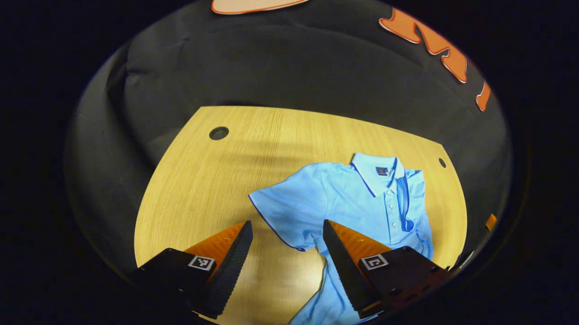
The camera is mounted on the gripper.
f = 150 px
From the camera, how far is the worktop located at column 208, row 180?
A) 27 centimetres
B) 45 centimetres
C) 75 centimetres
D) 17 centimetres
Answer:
A) 27 centimetres
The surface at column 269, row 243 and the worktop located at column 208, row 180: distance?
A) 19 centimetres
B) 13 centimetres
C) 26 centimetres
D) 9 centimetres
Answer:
A) 19 centimetres
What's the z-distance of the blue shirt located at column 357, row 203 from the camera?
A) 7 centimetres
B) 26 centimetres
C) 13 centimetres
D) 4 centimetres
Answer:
B) 26 centimetres
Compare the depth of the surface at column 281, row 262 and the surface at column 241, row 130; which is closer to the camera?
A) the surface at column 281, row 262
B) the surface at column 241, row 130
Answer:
A) the surface at column 281, row 262
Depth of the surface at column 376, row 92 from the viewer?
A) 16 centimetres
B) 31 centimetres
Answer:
B) 31 centimetres
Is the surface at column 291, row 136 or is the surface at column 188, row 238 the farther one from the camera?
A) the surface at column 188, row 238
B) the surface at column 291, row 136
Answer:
B) the surface at column 291, row 136
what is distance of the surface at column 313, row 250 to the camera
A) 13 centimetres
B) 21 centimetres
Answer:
B) 21 centimetres
